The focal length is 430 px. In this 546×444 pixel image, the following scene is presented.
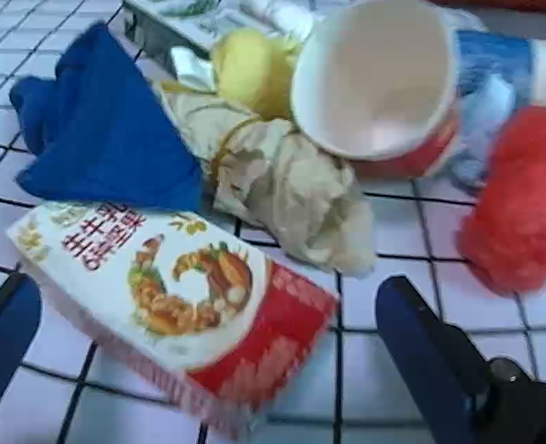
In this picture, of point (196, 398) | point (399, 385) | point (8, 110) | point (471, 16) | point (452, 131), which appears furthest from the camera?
point (471, 16)

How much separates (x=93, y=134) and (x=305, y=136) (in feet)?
0.274

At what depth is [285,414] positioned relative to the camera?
13.8 centimetres

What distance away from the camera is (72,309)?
0.432ft

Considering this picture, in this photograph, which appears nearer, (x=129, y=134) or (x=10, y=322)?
(x=10, y=322)

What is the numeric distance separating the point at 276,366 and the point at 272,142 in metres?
0.086

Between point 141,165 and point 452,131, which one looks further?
point 452,131

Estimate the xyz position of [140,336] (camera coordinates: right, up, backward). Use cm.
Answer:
(-3.8, -3.4, -11.8)

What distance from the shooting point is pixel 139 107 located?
6.29 inches

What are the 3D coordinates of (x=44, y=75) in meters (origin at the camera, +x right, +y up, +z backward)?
(-0.161, 0.101, -0.257)

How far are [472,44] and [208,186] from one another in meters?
0.198

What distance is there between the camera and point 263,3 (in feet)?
0.869

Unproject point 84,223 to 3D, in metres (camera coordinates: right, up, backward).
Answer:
(-0.065, -0.002, -0.138)

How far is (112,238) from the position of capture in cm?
13.6

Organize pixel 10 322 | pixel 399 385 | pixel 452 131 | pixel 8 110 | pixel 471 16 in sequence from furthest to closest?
pixel 471 16 → pixel 8 110 → pixel 452 131 → pixel 399 385 → pixel 10 322

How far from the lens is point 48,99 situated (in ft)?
0.577

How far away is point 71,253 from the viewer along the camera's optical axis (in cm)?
13.0

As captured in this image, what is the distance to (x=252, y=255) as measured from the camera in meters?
0.138

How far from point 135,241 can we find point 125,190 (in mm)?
21

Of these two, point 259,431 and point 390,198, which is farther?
point 390,198

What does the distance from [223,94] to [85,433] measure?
0.503ft

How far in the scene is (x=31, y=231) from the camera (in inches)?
5.20

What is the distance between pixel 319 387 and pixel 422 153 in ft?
0.365
